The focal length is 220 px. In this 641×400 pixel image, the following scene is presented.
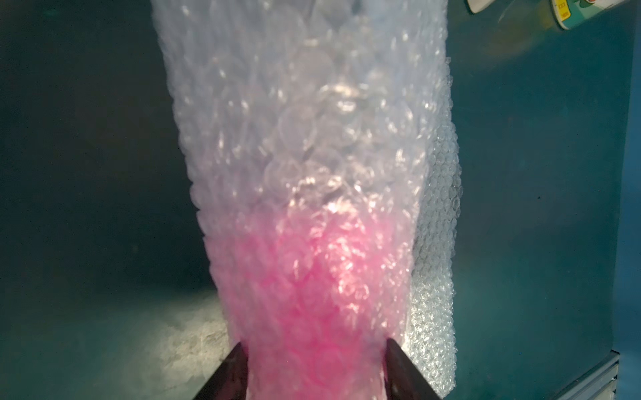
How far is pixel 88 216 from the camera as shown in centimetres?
10.8

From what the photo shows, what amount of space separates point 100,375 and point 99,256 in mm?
58

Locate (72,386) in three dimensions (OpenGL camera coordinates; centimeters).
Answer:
(-12.1, -8.3, -11.0)

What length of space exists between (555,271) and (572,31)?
0.290 meters

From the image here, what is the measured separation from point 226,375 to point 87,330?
0.302ft

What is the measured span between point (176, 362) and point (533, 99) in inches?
15.93

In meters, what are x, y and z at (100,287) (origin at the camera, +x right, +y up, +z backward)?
(-0.109, -0.037, -0.111)

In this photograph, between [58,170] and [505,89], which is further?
[505,89]

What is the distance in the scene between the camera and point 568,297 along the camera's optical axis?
0.327m

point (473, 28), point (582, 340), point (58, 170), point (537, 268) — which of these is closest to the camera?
point (58, 170)

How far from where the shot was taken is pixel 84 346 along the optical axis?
0.110 meters

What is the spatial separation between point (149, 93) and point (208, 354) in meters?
0.140

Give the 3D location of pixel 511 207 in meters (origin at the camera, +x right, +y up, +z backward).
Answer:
(0.218, 0.000, -0.252)

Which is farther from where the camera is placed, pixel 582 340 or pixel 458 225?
pixel 582 340

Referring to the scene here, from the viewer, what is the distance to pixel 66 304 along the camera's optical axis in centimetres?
10.7

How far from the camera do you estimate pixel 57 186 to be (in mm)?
104

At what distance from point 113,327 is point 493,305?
334 mm

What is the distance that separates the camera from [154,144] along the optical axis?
0.383ft

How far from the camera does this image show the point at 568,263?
31.9cm

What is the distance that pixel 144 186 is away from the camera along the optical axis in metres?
0.116

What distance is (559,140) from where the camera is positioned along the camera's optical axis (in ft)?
0.934

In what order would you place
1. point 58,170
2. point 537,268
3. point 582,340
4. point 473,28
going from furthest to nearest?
point 582,340 → point 537,268 → point 473,28 → point 58,170

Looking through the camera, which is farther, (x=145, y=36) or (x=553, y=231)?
(x=553, y=231)
